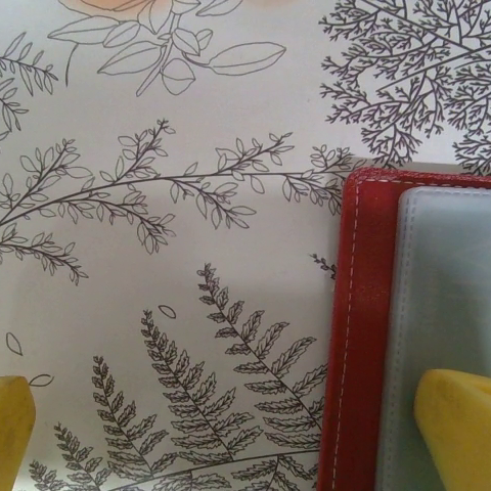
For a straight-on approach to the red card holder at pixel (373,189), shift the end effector 0.03m right and 0.04m up.
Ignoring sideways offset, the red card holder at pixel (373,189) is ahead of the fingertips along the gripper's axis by 0.02m.
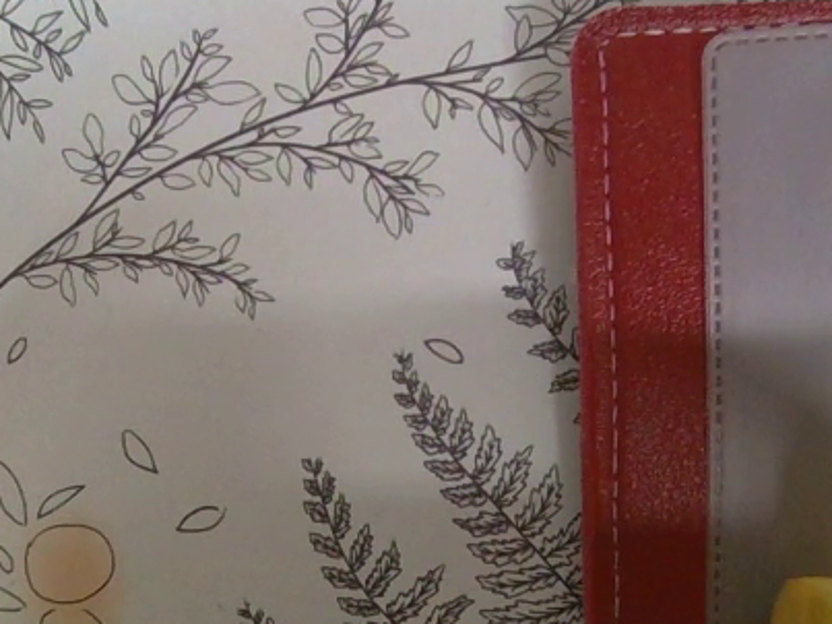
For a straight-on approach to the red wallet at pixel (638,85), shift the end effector 0.03m right and 0.06m up.
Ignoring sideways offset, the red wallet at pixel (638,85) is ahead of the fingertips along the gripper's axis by 0.03m.
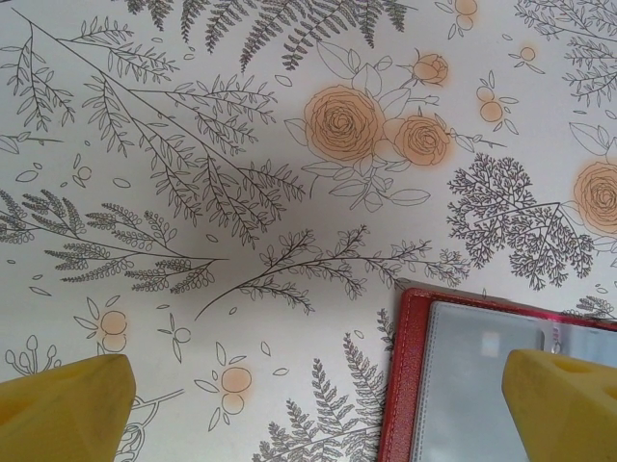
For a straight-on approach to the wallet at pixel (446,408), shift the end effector 0.06m right and 0.08m down.
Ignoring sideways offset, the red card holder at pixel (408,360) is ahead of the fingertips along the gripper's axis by 0.06m.
